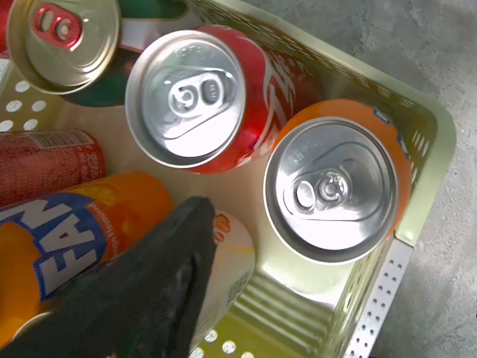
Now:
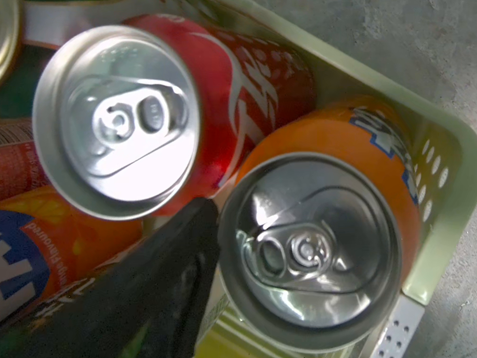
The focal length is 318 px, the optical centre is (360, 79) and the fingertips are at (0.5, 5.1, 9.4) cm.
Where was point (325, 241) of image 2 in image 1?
[344, 181]
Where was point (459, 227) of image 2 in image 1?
[436, 184]
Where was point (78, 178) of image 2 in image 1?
[152, 140]
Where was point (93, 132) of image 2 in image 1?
[168, 105]
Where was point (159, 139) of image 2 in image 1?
[214, 109]
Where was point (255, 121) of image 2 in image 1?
[281, 104]
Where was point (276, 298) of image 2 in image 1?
[305, 228]
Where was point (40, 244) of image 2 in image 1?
[100, 221]
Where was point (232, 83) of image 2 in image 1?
[265, 72]
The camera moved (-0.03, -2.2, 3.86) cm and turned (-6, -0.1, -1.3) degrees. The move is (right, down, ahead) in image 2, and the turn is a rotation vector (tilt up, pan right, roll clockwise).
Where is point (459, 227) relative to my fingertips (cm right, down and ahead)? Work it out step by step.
Match in image 1: (436, 184)
Lens distortion: small
With the camera's turn undone = (436, 184) rotated by (6, 0.1, 1.3) degrees = (432, 150)
Disparity in y = 150 - 227 = -77 px
Pixels from centre = 150 - 79 = 71 px
Depth = (focal length * move down - pixels from centre * move ahead) / disparity = (318 * (-2.2) - 71 * 3.86) / (-77) = (-699.6 - 274.06) / (-77) = -973.66 / (-77) = 12.6 cm
Right of the camera ~ 3.9 cm
Down from the camera ~ 5.5 cm
From the fingertips = (right, down, depth) - fingertips = (3.9, 5.5, 12.6) - (0.5, 5.1, 9.4) = (3.4, 0.4, 3.2) cm
Between the fingers? no
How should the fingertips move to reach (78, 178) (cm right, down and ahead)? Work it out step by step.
Match in image 1: (152, 140)
Lens distortion: small
With the camera's turn undone = (152, 140) rotated by (6, 0.1, 1.3) degrees = (155, 101)
Disparity in x = 155 - 78 = 77 px
Pixels from centre = 155 - 360 = -205 px
Depth = (focal length * move right - pixels from centre * move ahead) / disparity = (318 * (-0.03) - (-205) * 3.86) / 77 = (-9.54 - (-791.3)) / 77 = 781.76 / 77 = 10.2 cm
Right of the camera ~ -9.1 cm
Down from the camera ~ 3.0 cm
From the fingertips = (right, down, depth) - fingertips = (-9.1, 3.0, 10.2) - (0.5, 5.1, 9.4) = (-9.6, -2.1, 0.8) cm
Between the fingers? no
